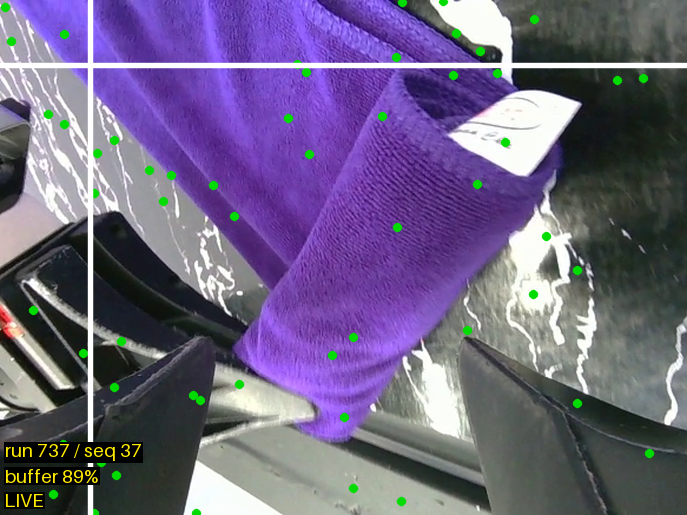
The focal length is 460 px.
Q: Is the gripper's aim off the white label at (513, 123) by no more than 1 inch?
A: Nope.
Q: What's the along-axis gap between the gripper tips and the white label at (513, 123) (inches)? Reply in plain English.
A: Something like 0.9 inches.
